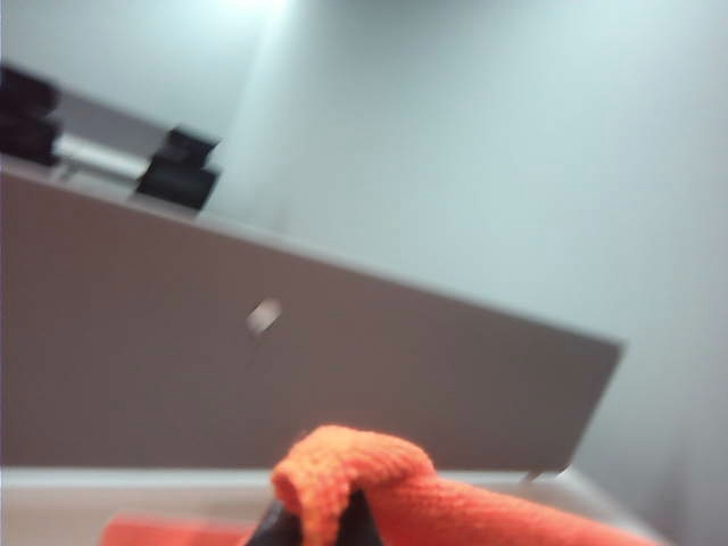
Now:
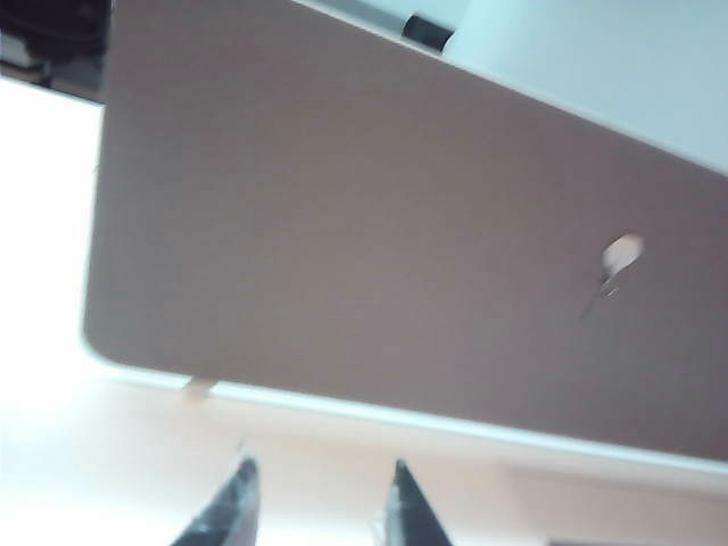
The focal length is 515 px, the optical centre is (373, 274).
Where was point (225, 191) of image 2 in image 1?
out of view
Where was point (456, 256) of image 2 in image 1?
[125, 334]
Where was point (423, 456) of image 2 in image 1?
[121, 515]
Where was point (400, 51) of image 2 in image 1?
[45, 186]
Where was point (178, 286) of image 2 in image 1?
out of view
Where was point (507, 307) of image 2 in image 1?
[180, 371]
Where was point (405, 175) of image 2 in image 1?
[66, 274]
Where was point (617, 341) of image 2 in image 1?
[278, 388]
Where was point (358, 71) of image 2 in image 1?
[11, 200]
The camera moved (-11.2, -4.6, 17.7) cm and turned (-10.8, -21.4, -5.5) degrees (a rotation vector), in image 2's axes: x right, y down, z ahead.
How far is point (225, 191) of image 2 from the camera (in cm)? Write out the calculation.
In image 1: out of view, so can't triangulate
Depth by eye: about 36.4 cm
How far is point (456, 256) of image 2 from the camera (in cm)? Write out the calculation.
In image 1: (125, 334)
Lens distortion: small
With the camera's turn undone = (125, 334) rotated by (10.8, 21.4, 5.5) degrees = (335, 222)
Parallax in x = 335 - 456 = -121 px
Pixels from centre = 335 - 373 = -38 px
Depth = (focal length * move right - pixels from centre * move ahead) / parallax = (515 * (-11.2) - (-38) * 17.7) / (-121) = (-5768 - (-672.6)) / (-121) = -5095.4 / (-121) = 42.1 cm
